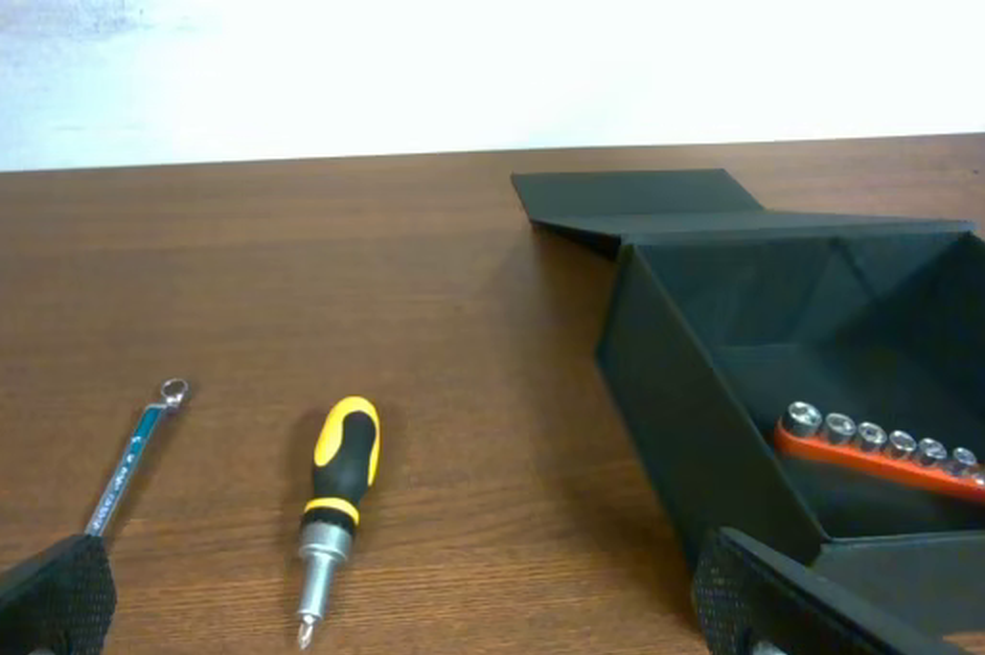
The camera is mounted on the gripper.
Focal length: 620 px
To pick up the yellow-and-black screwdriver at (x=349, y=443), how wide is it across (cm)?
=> around 2.3 centimetres
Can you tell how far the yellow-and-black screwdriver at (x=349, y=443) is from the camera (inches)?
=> around 11.4 inches
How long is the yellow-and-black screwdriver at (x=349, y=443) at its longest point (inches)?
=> around 4.2 inches
